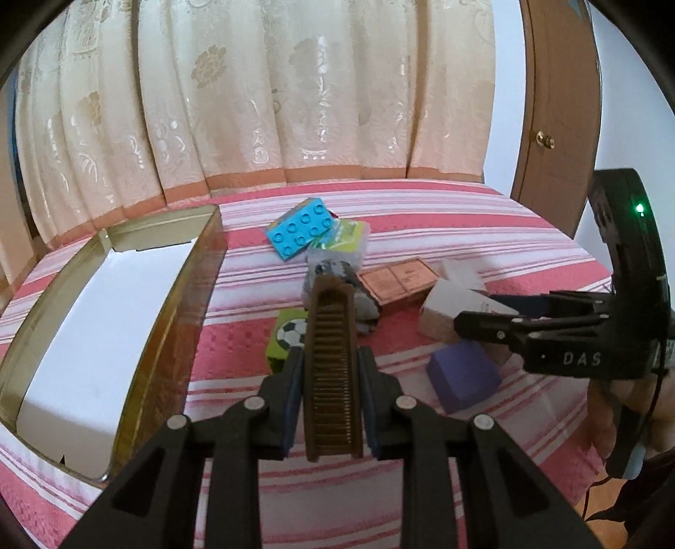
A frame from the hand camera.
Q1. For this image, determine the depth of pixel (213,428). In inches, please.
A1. 2.7

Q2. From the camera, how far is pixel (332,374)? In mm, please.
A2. 108

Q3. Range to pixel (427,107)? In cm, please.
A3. 40.4

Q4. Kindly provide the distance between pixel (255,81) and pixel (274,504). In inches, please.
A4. 20.3

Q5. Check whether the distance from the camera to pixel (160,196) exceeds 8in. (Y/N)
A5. Y

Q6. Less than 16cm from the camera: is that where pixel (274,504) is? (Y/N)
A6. Y

